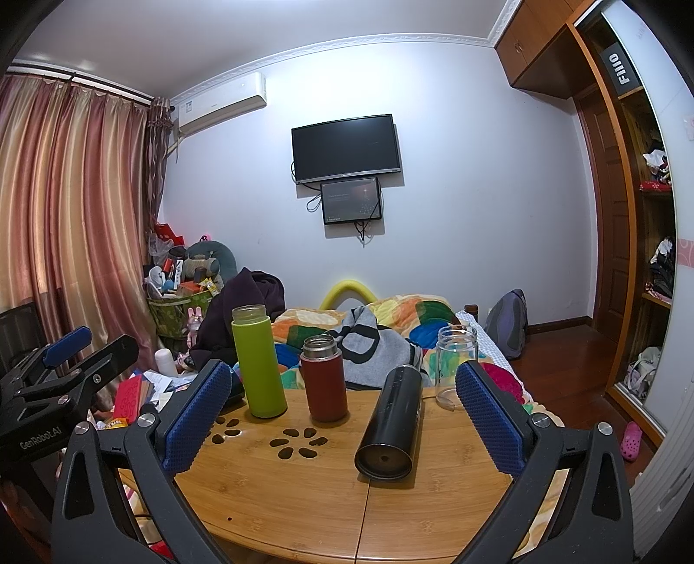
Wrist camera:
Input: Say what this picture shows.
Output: A wooden table with several bottles and a glass jar stands in front of a bed in a cluttered bedroom, with robot gripper parts at the edges of the view.
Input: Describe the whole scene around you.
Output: You are in a bedroom, facing a wooden table that holds a green bottle, a red flask, a black bottle lying on its side and a clear glass jar. Behind it is a bed with colourful bedding and clothes on it, and a screen is mounted on the pale wall. There are striped curtains on the left and open shelves beside a wooden door on the right.
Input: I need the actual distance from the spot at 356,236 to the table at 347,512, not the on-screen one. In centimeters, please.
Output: About 177.3 centimetres.
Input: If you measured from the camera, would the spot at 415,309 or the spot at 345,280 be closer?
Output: The spot at 415,309.
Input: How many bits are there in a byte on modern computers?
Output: Eight bits
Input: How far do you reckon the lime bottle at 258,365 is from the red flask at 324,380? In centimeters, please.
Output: About 10.3 centimetres.
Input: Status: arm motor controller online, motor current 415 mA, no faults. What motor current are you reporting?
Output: The motor current is 415 mA.
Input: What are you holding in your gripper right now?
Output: Nothing
